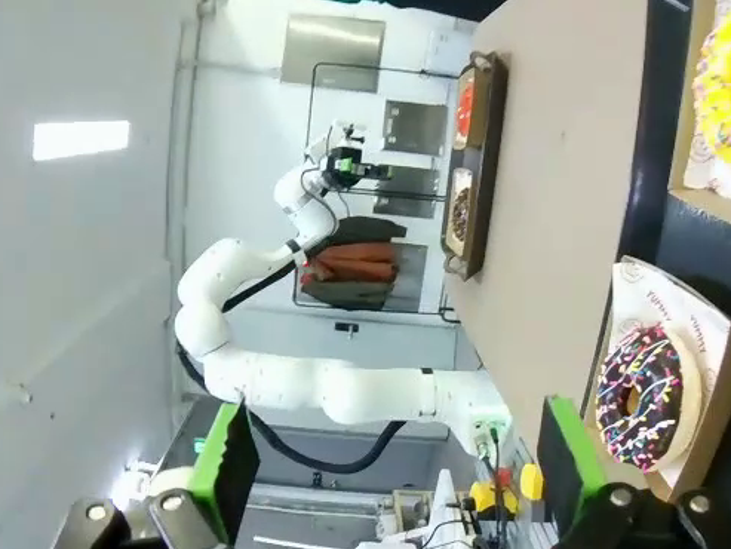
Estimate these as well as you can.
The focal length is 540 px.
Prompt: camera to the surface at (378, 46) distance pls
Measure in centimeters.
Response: 395.2 cm

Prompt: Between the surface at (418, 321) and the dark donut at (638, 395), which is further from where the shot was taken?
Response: the surface at (418, 321)

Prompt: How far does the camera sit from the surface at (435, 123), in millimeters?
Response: 4120 mm

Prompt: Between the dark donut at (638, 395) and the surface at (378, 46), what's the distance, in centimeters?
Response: 409.1 cm

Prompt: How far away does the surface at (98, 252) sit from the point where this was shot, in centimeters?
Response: 293.6 cm

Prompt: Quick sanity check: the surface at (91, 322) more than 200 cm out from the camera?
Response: yes

